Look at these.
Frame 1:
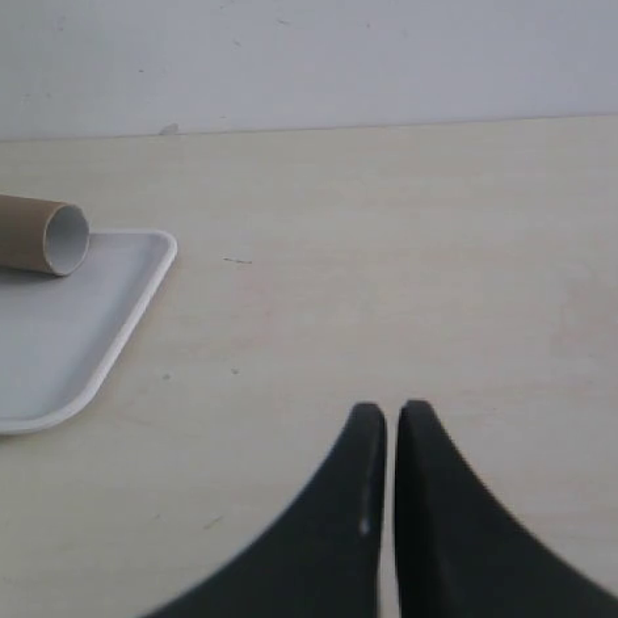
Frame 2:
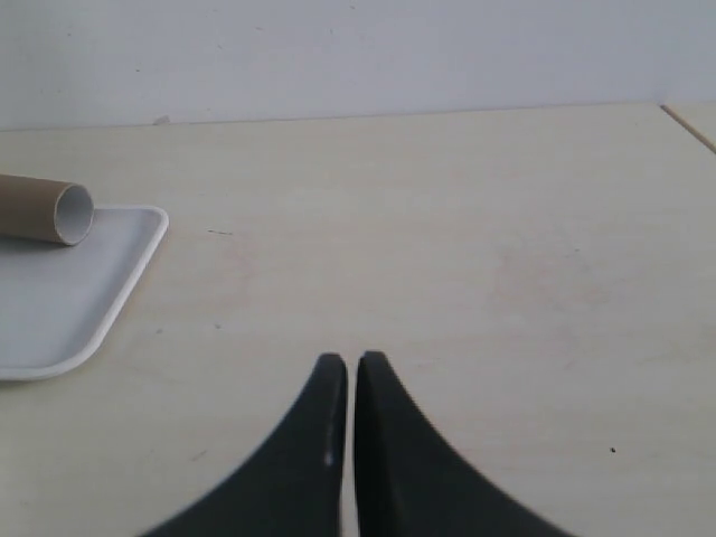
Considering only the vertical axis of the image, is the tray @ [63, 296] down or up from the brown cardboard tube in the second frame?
Down.
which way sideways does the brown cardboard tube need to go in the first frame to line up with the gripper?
Right.
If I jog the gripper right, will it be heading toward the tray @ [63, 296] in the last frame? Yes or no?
No.
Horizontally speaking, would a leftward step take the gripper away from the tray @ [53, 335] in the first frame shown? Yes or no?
No.
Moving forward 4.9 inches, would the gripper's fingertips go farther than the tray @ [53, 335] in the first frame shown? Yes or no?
No.
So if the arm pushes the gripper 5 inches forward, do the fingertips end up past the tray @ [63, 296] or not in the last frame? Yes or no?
No.
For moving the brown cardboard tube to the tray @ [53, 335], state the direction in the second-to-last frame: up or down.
Down.
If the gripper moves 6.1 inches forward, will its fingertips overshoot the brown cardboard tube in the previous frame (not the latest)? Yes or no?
No.
